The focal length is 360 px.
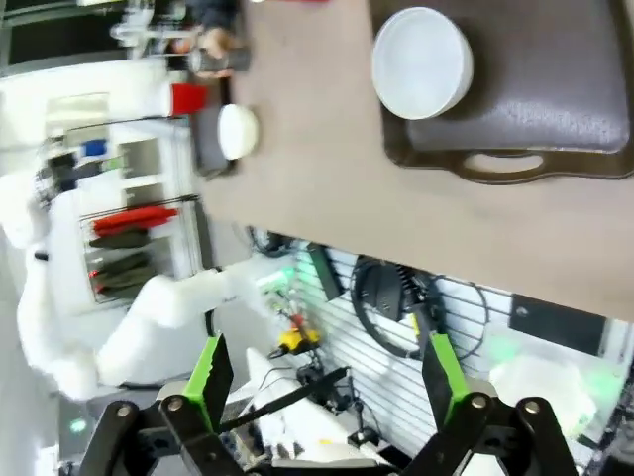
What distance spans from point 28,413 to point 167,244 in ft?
8.621

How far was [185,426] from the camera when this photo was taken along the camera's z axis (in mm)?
87

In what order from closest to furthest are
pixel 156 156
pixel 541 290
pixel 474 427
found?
pixel 474 427
pixel 541 290
pixel 156 156

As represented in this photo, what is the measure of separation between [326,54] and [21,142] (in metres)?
3.765

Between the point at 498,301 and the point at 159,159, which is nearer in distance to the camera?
the point at 498,301

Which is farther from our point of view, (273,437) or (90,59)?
(90,59)

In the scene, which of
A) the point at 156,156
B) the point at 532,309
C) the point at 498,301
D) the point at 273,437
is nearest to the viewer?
the point at 532,309

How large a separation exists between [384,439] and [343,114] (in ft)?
2.493

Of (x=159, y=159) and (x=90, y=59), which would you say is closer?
(x=90, y=59)

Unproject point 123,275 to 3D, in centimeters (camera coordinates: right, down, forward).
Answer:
(-228.9, 34.7, 379.7)

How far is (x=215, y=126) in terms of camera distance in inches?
34.97

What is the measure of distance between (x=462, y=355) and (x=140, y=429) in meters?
0.585

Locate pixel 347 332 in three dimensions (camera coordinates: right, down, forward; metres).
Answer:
(0.071, 0.209, 0.844)

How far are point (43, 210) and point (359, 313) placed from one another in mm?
755

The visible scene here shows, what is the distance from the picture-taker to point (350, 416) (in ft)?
2.923

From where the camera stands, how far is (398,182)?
431mm

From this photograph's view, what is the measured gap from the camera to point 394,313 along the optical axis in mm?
673

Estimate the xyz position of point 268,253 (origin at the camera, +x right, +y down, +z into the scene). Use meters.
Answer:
(-0.138, 0.022, 1.011)

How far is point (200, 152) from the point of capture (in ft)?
3.381

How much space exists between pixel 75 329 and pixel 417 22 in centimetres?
455.6

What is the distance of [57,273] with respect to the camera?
3.274 m

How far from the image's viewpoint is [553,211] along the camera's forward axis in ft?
0.910

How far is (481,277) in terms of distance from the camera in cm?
35.9
